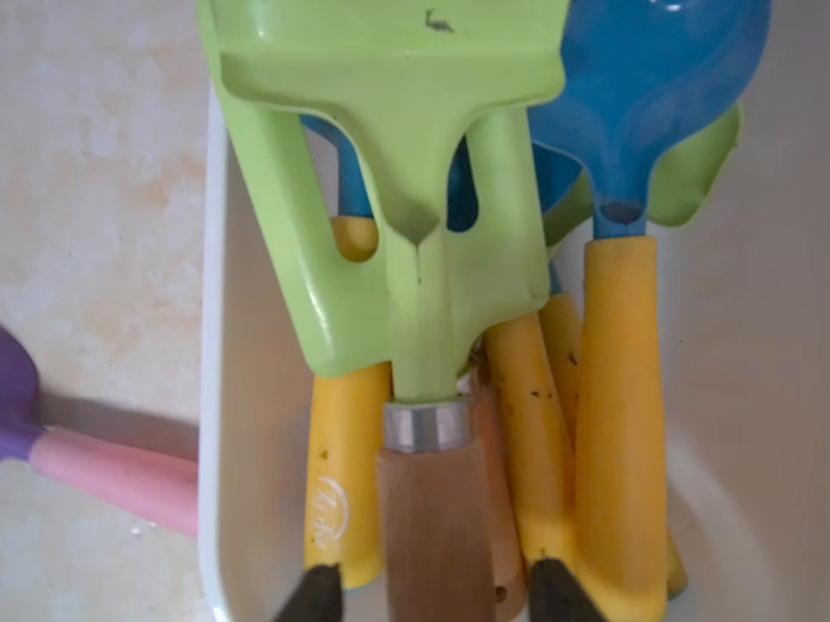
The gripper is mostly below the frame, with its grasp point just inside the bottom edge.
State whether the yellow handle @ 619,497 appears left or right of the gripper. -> right
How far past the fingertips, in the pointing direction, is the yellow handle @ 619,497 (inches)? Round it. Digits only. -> 1
